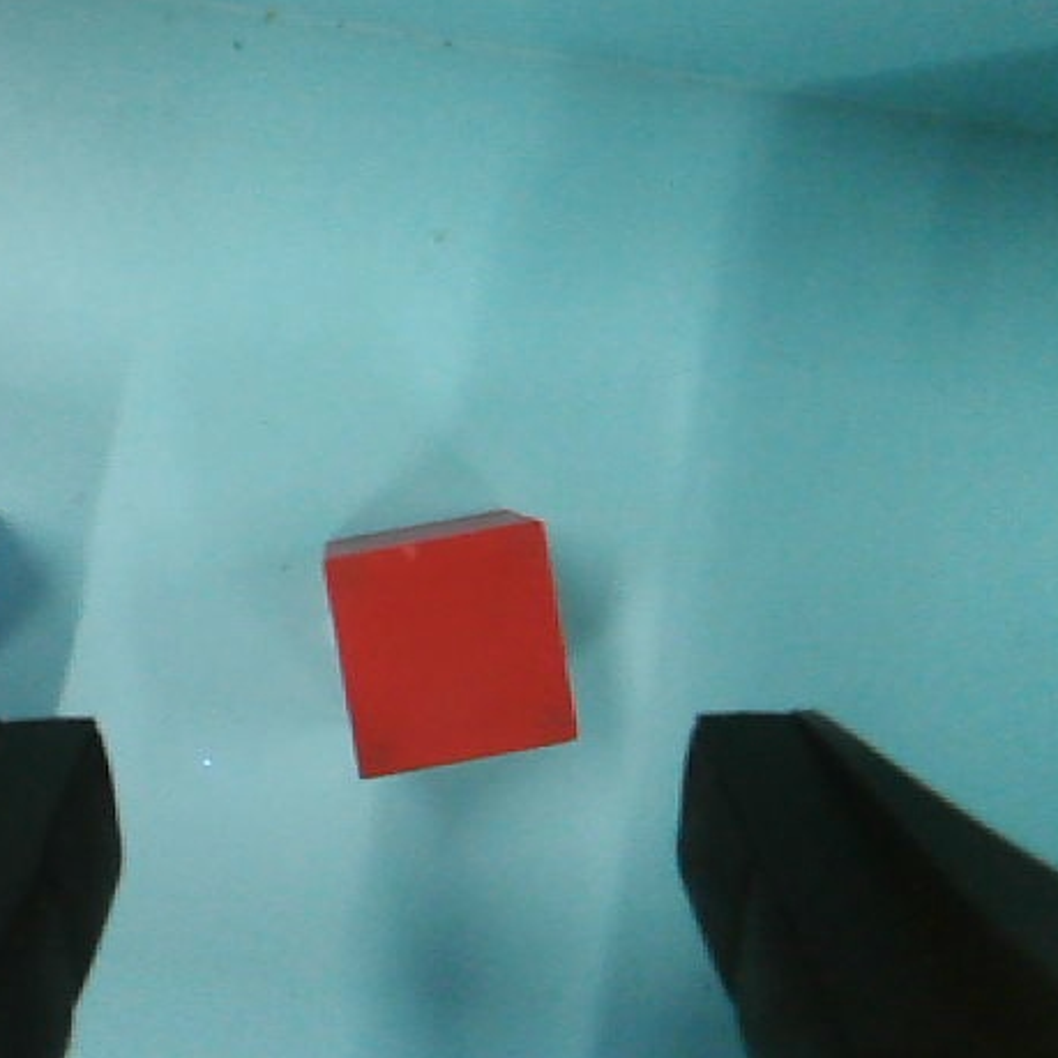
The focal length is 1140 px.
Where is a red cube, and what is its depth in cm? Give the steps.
Pixel: (448, 641)
Edge pixels: (340, 661), (560, 622)
Apparent size = sqrt((560 - 340)^2 + (661 - 622)^2) = 223 px
True size ≈ 3.6 cm
Depth = focal length * true size / apparent size = 1140 * 3.6 / 223 = 18.4 cm
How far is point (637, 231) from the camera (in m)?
0.217
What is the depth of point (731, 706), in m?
0.217
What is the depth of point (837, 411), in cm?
21.8
